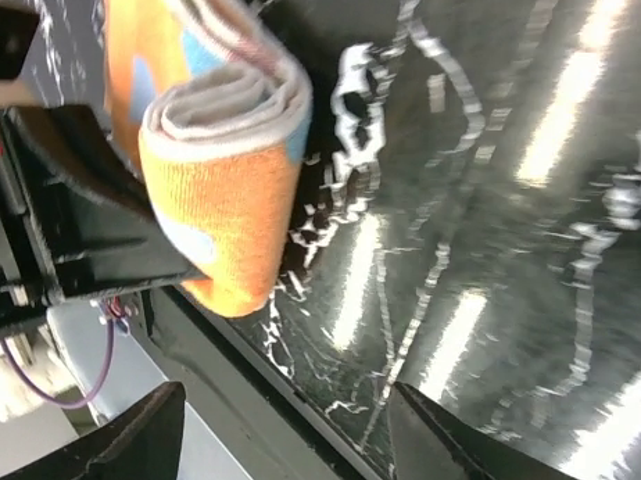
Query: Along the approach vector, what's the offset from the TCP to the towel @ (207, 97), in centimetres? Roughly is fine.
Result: approx. 12 cm
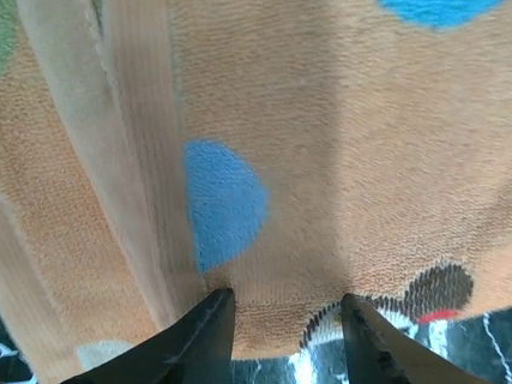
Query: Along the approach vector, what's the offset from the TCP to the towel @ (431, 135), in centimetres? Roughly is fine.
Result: approx. 3 cm
